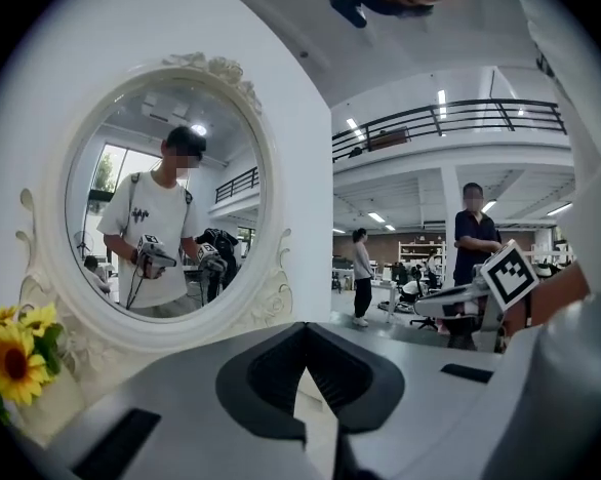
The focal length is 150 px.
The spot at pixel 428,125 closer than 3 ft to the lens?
Nope.
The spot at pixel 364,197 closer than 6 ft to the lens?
Nope.
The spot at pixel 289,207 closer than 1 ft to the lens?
Nope.
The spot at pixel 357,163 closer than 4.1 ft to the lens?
Nope.
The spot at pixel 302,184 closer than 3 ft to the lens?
Yep.
